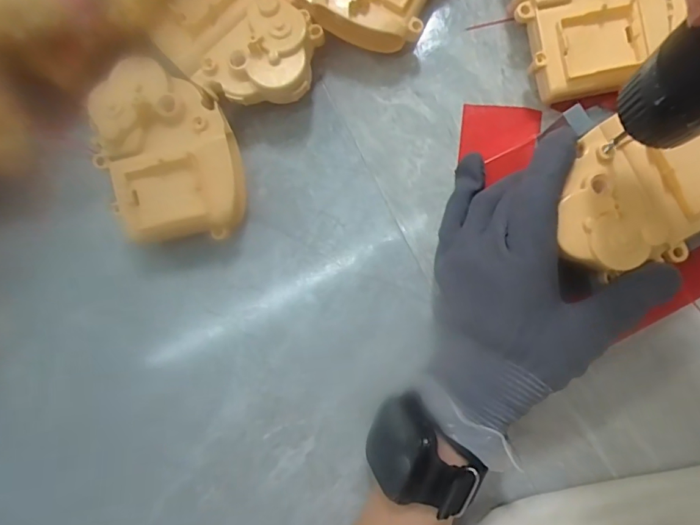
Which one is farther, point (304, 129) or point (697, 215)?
point (304, 129)

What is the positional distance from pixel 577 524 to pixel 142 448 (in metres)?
0.254

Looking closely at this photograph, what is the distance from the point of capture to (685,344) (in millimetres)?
264

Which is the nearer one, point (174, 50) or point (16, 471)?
point (174, 50)

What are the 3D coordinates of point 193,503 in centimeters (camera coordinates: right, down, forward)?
(-9.3, 14.4, 28.5)

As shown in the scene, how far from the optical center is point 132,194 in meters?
0.263

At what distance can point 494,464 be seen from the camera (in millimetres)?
221

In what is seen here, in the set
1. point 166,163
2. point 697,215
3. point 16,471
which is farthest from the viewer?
point 16,471

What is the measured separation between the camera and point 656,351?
0.266m

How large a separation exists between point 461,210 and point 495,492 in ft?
0.550

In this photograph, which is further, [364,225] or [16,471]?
[16,471]

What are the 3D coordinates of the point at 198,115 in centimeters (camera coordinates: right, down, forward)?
(-8.4, -8.2, 26.4)

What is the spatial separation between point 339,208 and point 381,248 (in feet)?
0.116

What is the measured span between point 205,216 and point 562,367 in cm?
20.1

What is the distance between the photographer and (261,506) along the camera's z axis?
0.924 feet

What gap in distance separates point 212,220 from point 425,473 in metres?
0.171

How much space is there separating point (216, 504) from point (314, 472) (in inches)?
2.44

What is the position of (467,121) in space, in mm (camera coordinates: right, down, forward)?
(72, -86, 279)

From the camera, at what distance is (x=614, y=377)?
26.6 cm

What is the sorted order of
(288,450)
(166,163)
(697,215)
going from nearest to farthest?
1. (697,215)
2. (166,163)
3. (288,450)

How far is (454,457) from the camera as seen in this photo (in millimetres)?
222

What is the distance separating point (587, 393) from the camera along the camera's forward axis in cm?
26.8

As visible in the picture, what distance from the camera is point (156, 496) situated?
0.934 ft
